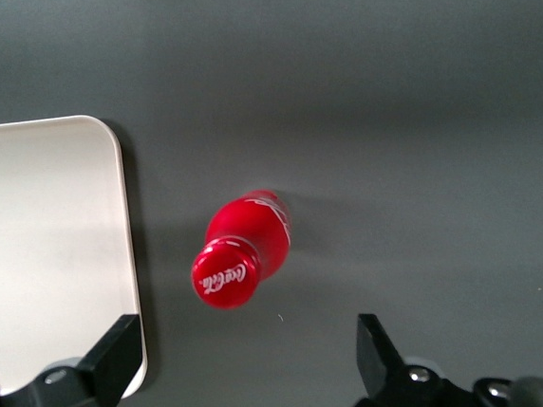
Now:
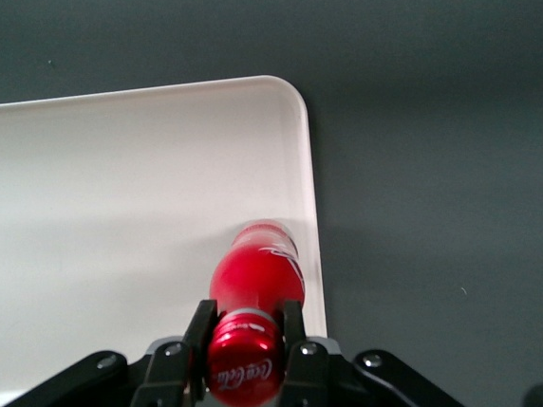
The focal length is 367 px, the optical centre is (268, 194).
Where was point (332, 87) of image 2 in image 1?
[147, 123]
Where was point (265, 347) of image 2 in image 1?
moved
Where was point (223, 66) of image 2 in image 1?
[51, 105]
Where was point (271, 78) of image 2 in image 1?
[87, 117]
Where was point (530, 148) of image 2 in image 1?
[336, 180]
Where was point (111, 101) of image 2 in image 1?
out of view
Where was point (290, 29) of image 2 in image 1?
[108, 71]
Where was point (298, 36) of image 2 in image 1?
[115, 77]
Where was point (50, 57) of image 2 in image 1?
out of view
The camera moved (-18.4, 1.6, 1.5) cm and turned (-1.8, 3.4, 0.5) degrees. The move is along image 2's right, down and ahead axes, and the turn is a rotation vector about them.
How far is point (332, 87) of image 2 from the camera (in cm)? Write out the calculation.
In image 1: (147, 123)
Lens distortion: small
Corrected for the turn = (147, 123) rotated by (1.8, -3.4, -0.5) degrees = (121, 110)
Parallax in x = 121 - 332 = -211 px
Pixels from centre = 121 - 268 = -147 px
Depth = (focal length × move right - pixels from centre × move ahead) / parallax = (367 × (-18.4) - (-147) × 1.5) / (-211) = (-6752.8 - (-220.5)) / (-211) = -6532.3 / (-211) = 31.0 cm
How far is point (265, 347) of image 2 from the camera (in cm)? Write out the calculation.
In image 1: it moved, so can't triangulate
Depth ≈ 12.2 cm
